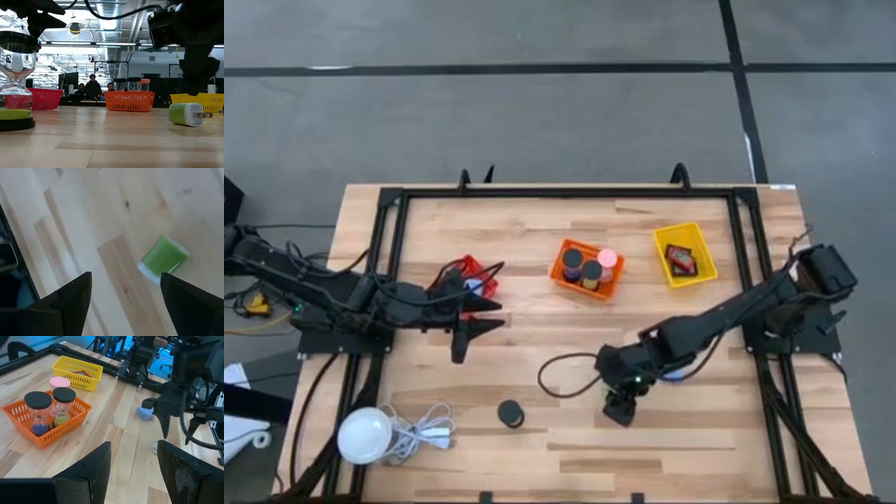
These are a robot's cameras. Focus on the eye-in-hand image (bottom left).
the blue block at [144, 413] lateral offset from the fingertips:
Right 60 mm.
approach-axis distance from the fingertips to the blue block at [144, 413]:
365 mm.
